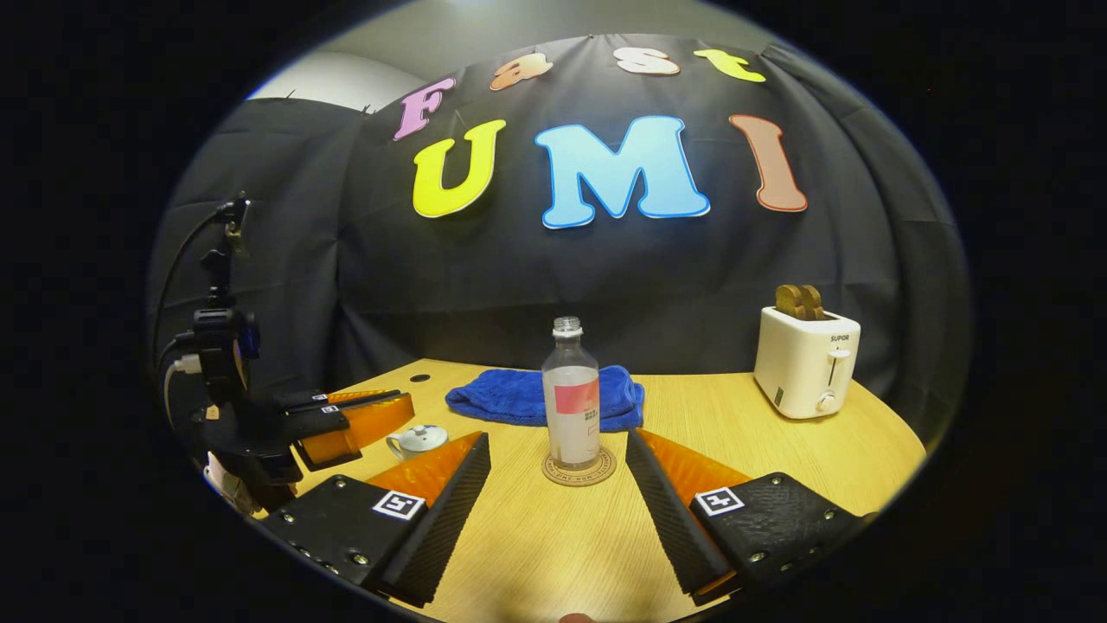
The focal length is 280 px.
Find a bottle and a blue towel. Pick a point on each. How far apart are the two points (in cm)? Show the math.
Bottle: pixel (571, 370), depth ≈ 27.1 cm
Blue towel: pixel (502, 396), depth ≈ 47.7 cm
Offset in the image plane ≈ 15.0 cm
Depth offset = 47.7 - 27.1 = 20.6 cm
Distance = √(offset in the image plane² + depth offset²) = √(15.0² + 20.6²) = 25.5 cm
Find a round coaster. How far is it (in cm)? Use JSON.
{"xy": [593, 474], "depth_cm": 28.0}
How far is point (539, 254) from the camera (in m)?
0.642
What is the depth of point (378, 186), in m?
0.737
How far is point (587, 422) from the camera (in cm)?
27.8
